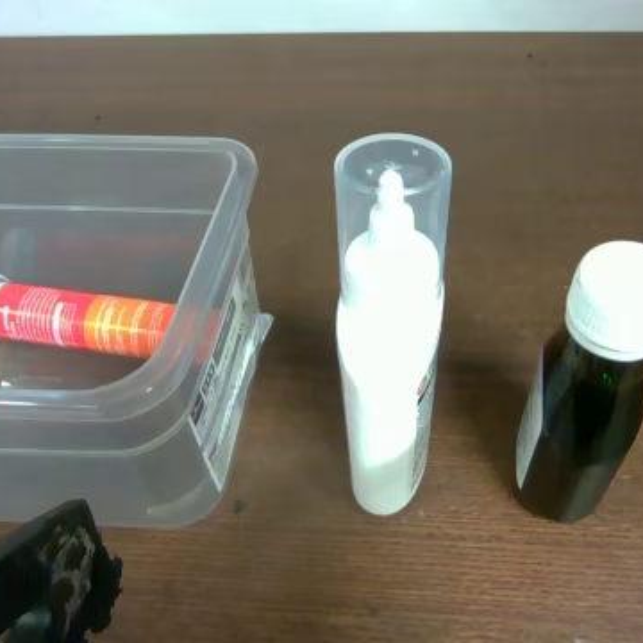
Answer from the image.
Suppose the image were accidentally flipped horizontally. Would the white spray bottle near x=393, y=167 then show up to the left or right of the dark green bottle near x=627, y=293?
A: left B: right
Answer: B
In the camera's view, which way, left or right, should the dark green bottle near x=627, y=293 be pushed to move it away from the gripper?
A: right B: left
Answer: A
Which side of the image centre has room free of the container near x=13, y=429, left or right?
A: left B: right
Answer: B
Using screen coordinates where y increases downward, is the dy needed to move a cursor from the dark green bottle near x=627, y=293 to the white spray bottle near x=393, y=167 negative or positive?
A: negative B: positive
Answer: A
